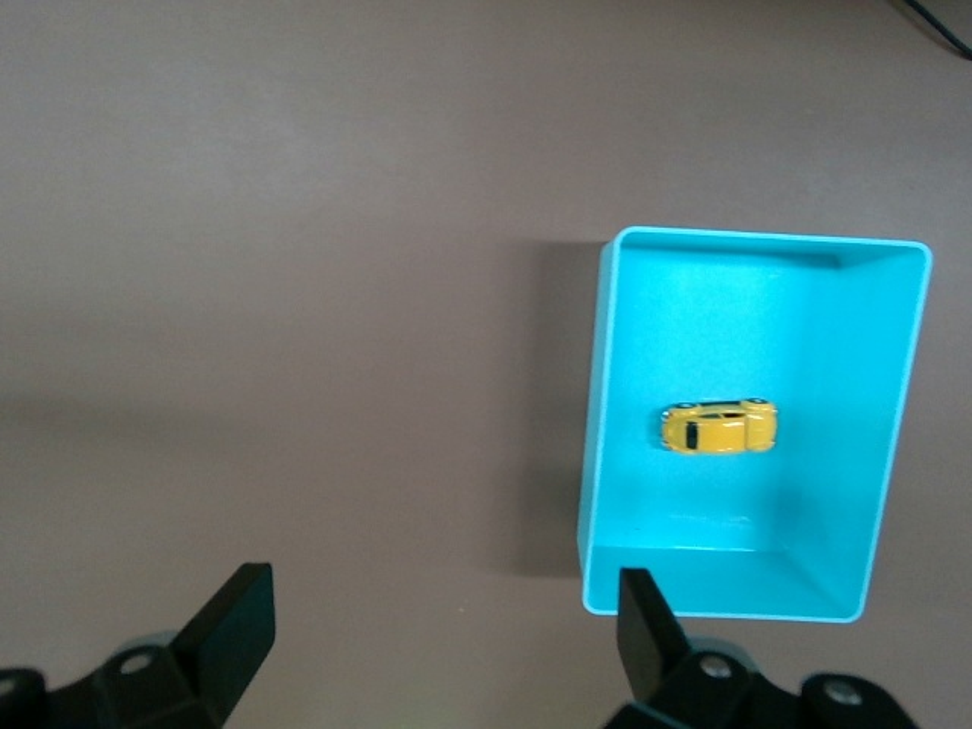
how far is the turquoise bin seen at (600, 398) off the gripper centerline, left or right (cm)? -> Right by 10.1 cm
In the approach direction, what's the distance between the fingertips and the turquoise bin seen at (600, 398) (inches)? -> Roughly 11.8 in
